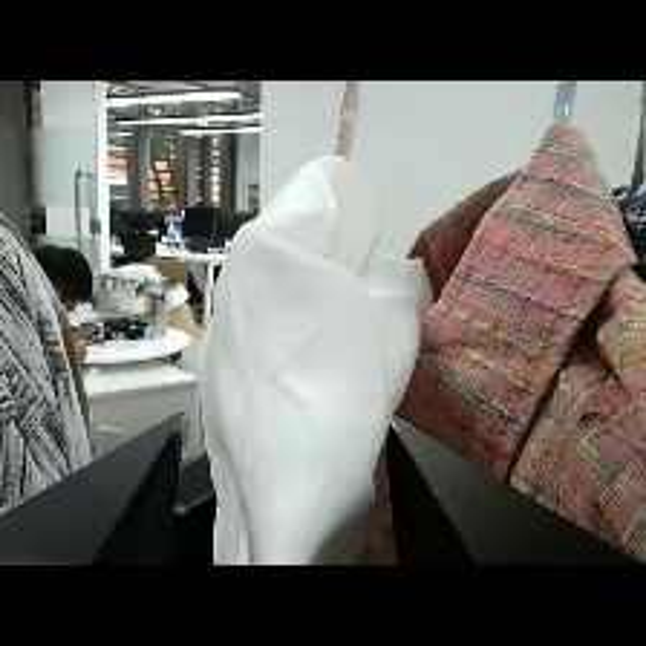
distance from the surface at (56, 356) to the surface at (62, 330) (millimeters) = 56
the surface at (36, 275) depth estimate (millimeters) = 814
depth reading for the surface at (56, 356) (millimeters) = 767
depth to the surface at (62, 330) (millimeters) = 812
